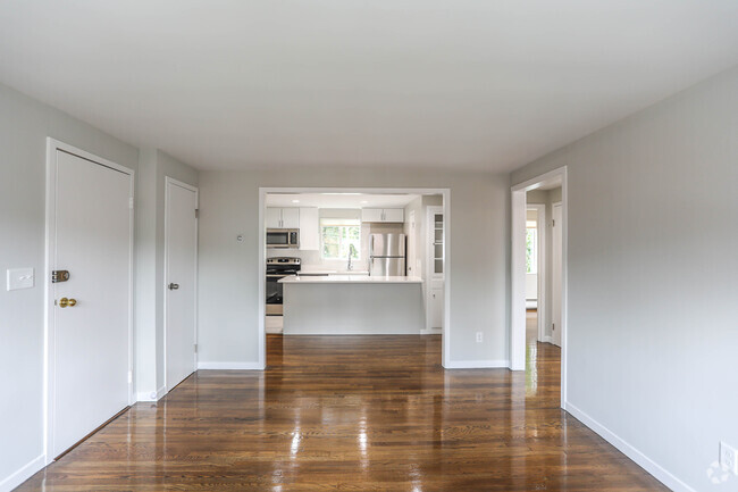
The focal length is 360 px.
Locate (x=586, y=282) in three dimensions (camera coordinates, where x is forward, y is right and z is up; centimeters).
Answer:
(287, 171, -29)

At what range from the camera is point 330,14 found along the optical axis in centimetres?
138

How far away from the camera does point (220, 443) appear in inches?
100.0

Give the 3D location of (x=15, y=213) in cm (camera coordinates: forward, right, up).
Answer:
(205, -199, 19)

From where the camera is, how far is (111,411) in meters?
2.90

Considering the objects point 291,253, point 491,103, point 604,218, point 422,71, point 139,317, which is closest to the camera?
point 422,71

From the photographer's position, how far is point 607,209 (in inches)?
104

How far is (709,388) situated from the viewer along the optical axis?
6.24 ft

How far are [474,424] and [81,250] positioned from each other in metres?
3.14

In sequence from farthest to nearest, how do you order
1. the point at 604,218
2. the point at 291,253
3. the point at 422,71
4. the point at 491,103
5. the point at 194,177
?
the point at 291,253, the point at 194,177, the point at 604,218, the point at 491,103, the point at 422,71

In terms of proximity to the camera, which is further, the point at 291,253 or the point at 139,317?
the point at 291,253

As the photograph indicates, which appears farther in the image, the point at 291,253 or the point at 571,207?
the point at 291,253

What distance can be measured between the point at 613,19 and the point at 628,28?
116 mm

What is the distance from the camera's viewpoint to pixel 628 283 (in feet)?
8.03

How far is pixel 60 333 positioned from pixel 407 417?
251cm

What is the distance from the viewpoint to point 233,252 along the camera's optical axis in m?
4.13

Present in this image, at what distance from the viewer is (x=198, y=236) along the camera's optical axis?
410 cm

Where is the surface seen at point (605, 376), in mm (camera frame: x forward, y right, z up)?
(2654, 1726, -952)

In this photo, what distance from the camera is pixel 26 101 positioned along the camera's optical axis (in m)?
2.10

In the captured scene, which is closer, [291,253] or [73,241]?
[73,241]

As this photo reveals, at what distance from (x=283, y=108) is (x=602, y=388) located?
301 centimetres

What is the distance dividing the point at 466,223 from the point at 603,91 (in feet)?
7.45

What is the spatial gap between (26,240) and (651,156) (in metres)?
3.80
